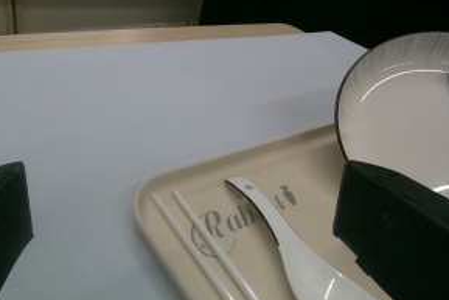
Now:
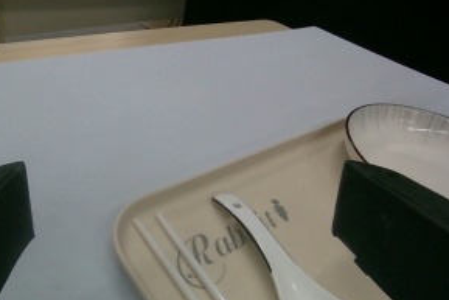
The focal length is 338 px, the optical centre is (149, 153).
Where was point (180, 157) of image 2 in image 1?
[196, 143]
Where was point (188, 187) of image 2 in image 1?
[203, 169]
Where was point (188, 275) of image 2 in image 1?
[201, 245]
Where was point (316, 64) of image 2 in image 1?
[329, 66]
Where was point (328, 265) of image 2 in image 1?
[332, 245]
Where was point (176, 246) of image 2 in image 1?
[190, 219]
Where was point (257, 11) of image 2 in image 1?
[272, 16]
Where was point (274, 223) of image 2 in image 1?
[282, 206]
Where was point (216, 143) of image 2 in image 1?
[230, 133]
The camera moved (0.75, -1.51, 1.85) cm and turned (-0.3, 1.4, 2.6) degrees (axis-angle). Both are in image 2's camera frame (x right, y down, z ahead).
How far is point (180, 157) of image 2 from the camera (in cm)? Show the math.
In image 1: (196, 143)
Lens distortion: small
Corrected for the turn = (196, 143) rotated by (0.3, -1.4, -2.6) degrees = (187, 139)
Shift in y = 139 - 157 = -18 px
Pixels from centre = 139 - 153 = -14 px
Depth = (focal length × move down - pixels from centre × move ahead) / shift = (338 × (-1.51) - (-14) × 1.85) / (-18) = (-510.38 - (-25.9)) / (-18) = -484.48 / (-18) = 26.9 cm
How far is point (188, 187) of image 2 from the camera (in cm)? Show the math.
In image 1: (203, 169)
Lens distortion: small
Corrected for the turn = (203, 169) rotated by (0.3, -1.4, -2.6) degrees = (195, 165)
Shift in y = 165 - 187 = -22 px
Pixels from centre = 165 - 153 = 12 px
Depth = (focal length × move down - pixels from centre × move ahead) / shift = (338 × (-1.51) - 12 × 1.85) / (-22) = (-510.38 - 22.2) / (-22) = -532.58 / (-22) = 24.2 cm
